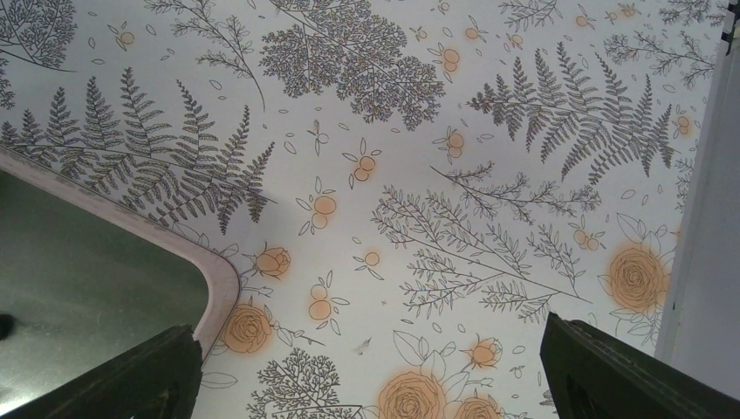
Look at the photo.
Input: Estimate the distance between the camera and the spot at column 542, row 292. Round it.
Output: 24 centimetres
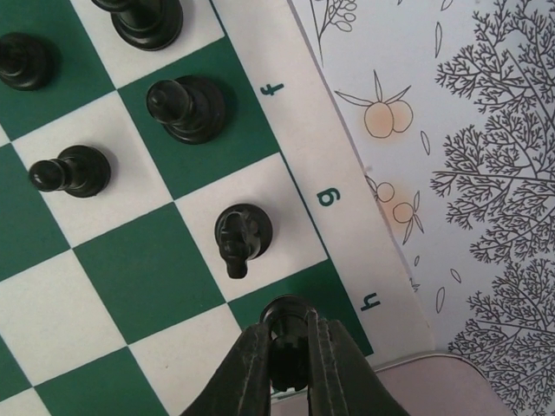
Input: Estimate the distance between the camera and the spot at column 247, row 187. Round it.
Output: 12 centimetres
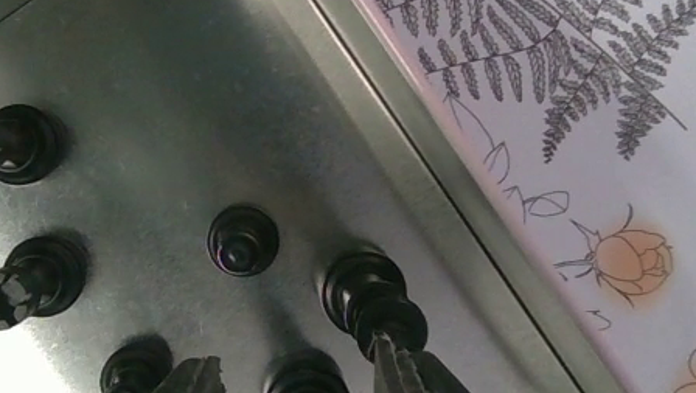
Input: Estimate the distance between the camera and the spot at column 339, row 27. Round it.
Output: 15 centimetres
